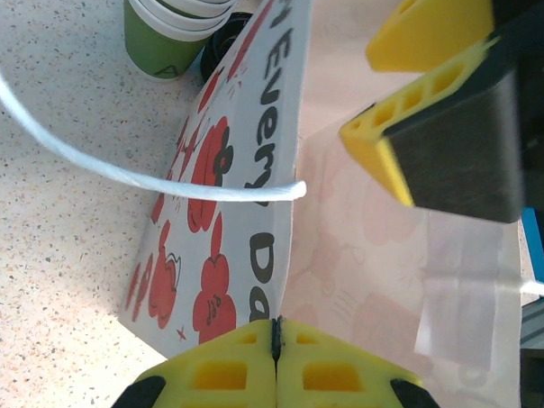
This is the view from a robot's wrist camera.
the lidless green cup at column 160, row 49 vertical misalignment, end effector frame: 6.1 cm up
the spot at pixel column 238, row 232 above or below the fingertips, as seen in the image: above
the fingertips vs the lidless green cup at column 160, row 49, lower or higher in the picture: lower
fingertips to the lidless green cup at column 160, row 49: 28.0 cm
